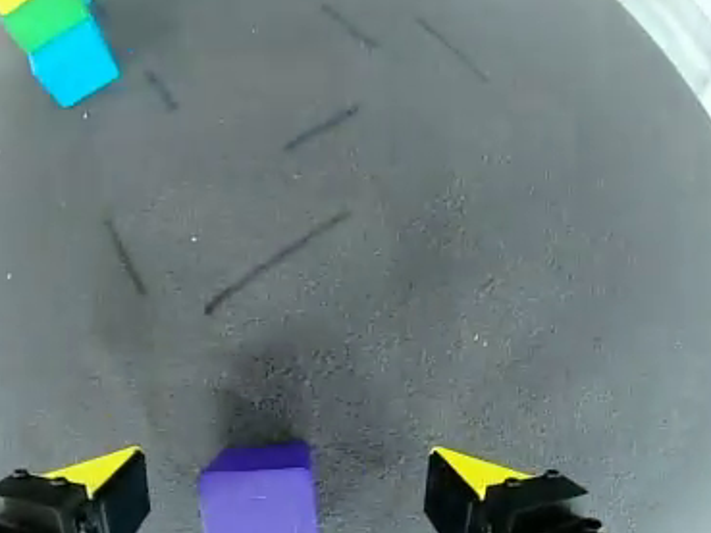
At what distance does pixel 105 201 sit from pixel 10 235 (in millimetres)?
50

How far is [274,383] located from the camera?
0.406 ft

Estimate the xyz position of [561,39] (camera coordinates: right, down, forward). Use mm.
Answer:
(115, -125, 176)

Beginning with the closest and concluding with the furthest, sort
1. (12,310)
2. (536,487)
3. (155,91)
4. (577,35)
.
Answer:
1. (536,487)
2. (12,310)
3. (155,91)
4. (577,35)

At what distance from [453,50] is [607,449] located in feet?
0.59

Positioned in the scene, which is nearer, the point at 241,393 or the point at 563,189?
the point at 241,393

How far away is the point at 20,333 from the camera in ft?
0.38

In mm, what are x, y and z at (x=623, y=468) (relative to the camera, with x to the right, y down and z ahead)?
(117, 79, 129)

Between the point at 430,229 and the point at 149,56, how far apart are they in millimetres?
143

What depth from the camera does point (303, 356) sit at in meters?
0.13

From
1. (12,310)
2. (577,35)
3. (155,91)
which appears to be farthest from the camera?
(577,35)

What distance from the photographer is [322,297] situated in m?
0.13

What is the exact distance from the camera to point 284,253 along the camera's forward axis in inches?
5.27

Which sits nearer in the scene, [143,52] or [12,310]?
[12,310]

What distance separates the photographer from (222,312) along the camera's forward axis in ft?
0.42

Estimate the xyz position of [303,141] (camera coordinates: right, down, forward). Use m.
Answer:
(-0.018, -0.046, 0.144)

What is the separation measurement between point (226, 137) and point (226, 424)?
0.337 ft

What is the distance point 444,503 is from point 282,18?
0.20m

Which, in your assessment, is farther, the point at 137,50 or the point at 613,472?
the point at 137,50

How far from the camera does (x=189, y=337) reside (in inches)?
4.89

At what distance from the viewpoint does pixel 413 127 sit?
150 millimetres

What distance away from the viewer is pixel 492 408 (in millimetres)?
129

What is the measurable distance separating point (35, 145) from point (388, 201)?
0.508ft
